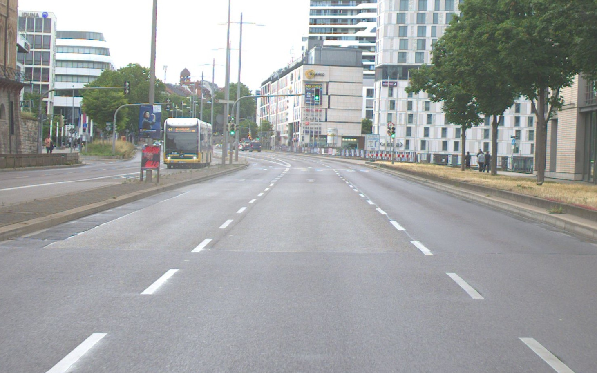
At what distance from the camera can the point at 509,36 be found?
57.5 meters

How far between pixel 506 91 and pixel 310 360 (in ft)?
207

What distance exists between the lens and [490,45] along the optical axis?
58.3m

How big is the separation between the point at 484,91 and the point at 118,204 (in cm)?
4521

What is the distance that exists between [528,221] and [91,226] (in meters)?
9.48

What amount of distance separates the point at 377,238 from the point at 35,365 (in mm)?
14582

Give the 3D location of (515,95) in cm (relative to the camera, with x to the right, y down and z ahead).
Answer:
(1122, -466, 7208)

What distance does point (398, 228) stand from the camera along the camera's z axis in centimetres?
2668

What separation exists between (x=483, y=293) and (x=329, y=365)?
529 cm

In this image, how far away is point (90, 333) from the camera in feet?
37.4

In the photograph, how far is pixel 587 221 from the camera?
87.0ft

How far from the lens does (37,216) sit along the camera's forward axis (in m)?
25.9

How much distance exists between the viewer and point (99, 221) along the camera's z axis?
2734 cm

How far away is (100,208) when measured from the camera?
30556mm

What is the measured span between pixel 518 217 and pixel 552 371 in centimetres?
2187

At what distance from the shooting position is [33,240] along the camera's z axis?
2195 centimetres

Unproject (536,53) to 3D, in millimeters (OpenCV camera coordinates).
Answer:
(9525, -5276, 55838)

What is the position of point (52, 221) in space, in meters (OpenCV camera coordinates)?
(-4.43, 0.63, 25.31)
